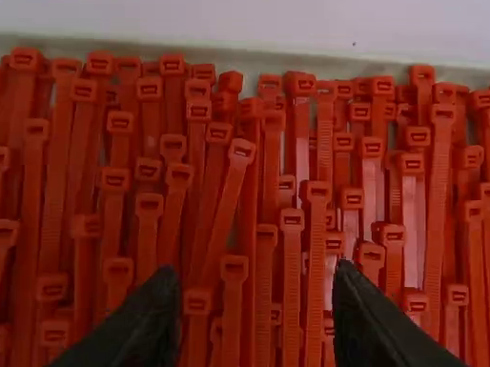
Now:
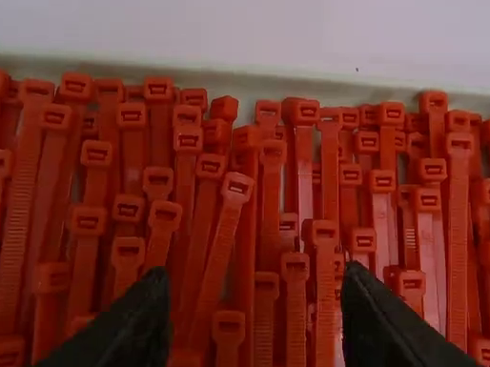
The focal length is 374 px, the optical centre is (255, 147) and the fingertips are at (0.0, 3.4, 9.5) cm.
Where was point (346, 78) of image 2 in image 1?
[341, 54]
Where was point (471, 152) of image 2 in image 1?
[453, 122]
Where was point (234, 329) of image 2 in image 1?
[238, 270]
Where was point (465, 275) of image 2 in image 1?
[442, 230]
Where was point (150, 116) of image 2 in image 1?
[165, 89]
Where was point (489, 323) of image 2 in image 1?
[461, 269]
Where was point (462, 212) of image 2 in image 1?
[443, 174]
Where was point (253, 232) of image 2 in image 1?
[255, 189]
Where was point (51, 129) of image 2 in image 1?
[80, 101]
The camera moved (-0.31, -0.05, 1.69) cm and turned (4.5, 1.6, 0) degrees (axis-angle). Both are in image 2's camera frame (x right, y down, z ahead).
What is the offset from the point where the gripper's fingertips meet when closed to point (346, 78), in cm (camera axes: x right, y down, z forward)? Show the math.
In image 1: (341, 54)
Lens distortion: small
Corrected for the turn = (341, 54) rotated by (-4.5, -1.6, 0) degrees = (329, 85)
Parallax in x = 329 - 346 = -17 px
Pixels from centre = 329 - 255 = 74 px
Depth = (focal length * move right - pixels from centre * move ahead) / parallax = (374 * (-0.31) - 74 * 1.69) / (-17) = (-115.94 - 125.06) / (-17) = -241 / (-17) = 14.2 cm
Right of the camera = (x - centre x) * depth / focal length = (346 - 255) * 14.2 / 374 = 3.5 cm
Down from the camera = (y - centre y) * depth / focal length = (78 - 147) * 14.2 / 374 = -2.6 cm
Offset = (right, down, depth) - fingertips = (3.5, -2.6, 14.2) - (0.0, 3.4, 9.5) = (3.5, -6.0, 4.7) cm
Would closing now pinch that exact spot? no
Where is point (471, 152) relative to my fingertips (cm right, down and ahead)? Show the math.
In image 1: (453, 122)
Lens distortion: small
Corrected for the turn = (453, 122) rotated by (-4.5, -1.6, 0) degrees = (439, 152)
Parallax in x = 439 - 471 = -32 px
Pixels from centre = 439 - 255 = 184 px
Depth = (focal length * move right - pixels from centre * move ahead) / parallax = (374 * (-0.31) - 184 * 1.69) / (-32) = (-115.94 - 310.96) / (-32) = -426.9 / (-32) = 13.3 cm
Right of the camera = (x - centre x) * depth / focal length = (471 - 255) * 13.3 / 374 = 7.7 cm
Down from the camera = (y - centre y) * depth / focal length = (152 - 147) * 13.3 / 374 = 0.2 cm
Offset = (right, down, depth) - fingertips = (7.7, 0.2, 13.3) - (0.0, 3.4, 9.5) = (7.7, -3.2, 3.8) cm
Would closing now pinch that exact spot? no
